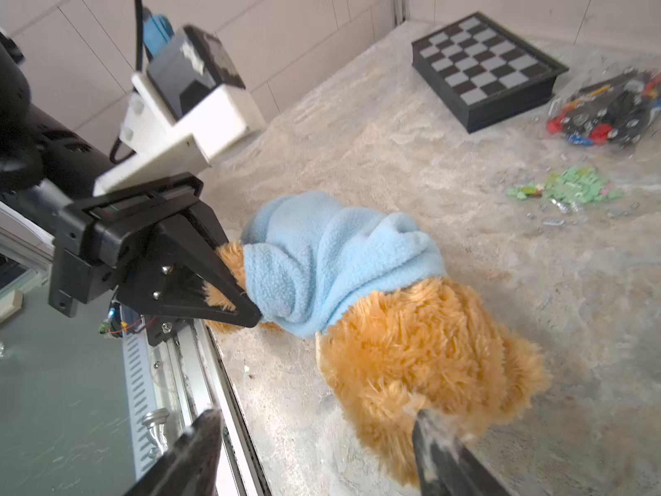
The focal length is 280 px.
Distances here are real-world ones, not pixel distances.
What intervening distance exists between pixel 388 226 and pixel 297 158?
41.8 centimetres

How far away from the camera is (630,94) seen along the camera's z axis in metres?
0.359

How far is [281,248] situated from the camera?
0.589ft

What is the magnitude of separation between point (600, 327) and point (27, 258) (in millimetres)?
949

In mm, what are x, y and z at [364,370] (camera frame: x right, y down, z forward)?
(16, 56, 133)

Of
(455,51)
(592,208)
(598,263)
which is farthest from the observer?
(455,51)

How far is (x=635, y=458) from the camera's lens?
0.711 ft

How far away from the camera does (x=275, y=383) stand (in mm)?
316

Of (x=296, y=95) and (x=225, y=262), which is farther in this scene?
(x=296, y=95)

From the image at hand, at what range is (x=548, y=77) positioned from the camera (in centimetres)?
41.4

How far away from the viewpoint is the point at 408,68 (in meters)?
0.603

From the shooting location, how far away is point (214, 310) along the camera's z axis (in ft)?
0.575

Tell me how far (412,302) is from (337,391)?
0.186ft

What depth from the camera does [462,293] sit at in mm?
154

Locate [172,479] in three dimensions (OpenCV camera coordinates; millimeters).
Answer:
(-40, 54, 64)

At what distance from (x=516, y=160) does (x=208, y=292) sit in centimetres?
41.9

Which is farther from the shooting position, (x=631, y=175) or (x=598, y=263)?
(x=631, y=175)

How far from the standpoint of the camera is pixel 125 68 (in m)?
0.524

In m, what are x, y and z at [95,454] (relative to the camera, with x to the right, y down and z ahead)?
(-0.302, 0.247, 0.319)

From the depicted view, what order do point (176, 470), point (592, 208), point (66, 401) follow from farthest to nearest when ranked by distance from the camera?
1. point (66, 401)
2. point (592, 208)
3. point (176, 470)

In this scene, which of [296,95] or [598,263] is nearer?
[598,263]

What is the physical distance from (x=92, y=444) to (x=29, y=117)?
0.382 metres

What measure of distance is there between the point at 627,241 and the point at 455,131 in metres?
0.250
